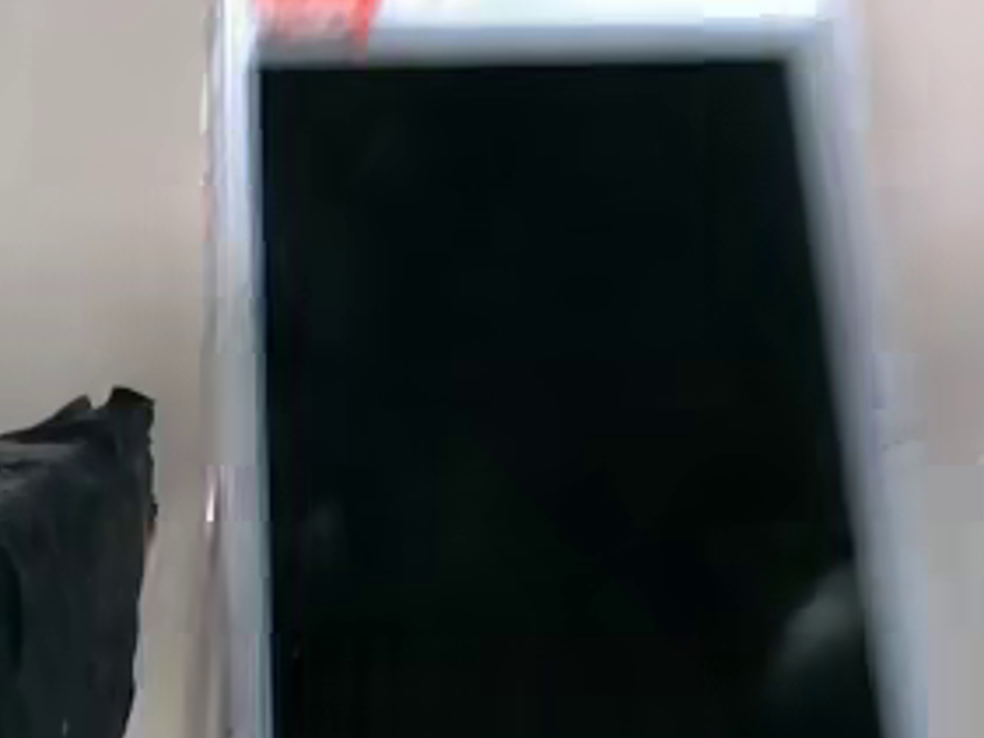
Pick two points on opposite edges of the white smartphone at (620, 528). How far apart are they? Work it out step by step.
Real span ≈ 5.8 cm
Endpoints: (223, 543), (888, 519)
Span in the image = sqrt((888 - 223)^2 + (543 - 519)^2) = 665 px
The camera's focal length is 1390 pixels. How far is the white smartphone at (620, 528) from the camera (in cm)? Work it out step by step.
Depth = focal length * real span / span in the image = 1390 * 5.8 / 665 = 12.1 cm
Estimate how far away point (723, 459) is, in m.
0.123
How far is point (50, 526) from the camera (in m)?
0.077
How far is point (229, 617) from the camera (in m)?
0.116
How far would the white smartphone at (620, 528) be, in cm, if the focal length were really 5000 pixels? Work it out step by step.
Depth = focal length * real span / span in the image = 5000 * 5.8 / 665 = 43.6 cm
